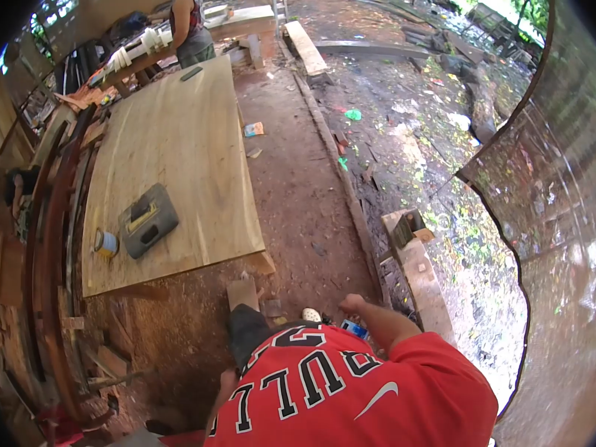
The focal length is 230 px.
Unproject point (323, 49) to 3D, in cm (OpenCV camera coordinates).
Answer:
(30.5, -219.1, 225.3)

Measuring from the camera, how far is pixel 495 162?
183.1 cm

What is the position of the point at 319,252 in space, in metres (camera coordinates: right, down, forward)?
(0.149, 0.196, 1.549)

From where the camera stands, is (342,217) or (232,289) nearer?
(232,289)

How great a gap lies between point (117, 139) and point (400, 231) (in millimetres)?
1783

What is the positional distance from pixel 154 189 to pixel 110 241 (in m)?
0.303

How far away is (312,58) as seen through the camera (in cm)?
183.3

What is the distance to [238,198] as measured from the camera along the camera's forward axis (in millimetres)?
861

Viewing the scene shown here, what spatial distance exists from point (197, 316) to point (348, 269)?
1090mm

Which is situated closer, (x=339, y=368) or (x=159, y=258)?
(x=339, y=368)

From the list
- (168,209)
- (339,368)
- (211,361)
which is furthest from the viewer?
(211,361)

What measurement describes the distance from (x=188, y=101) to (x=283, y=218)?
1.007 m

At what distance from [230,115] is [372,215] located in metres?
1.310

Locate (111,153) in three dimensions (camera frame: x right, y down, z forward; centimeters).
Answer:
(-108.4, -42.7, 95.7)

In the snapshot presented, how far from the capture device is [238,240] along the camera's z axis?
0.810 metres

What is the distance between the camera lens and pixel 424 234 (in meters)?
1.032

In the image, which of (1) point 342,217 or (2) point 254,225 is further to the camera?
(1) point 342,217

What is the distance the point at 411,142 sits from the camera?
194.3 centimetres

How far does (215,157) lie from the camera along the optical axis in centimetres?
92.5

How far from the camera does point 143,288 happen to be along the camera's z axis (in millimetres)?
1363

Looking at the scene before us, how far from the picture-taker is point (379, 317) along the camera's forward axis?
19.95 inches

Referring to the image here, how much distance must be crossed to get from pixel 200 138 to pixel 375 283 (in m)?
1.339

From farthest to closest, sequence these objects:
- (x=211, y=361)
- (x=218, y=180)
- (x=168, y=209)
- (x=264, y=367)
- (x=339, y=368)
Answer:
(x=211, y=361)
(x=218, y=180)
(x=168, y=209)
(x=264, y=367)
(x=339, y=368)
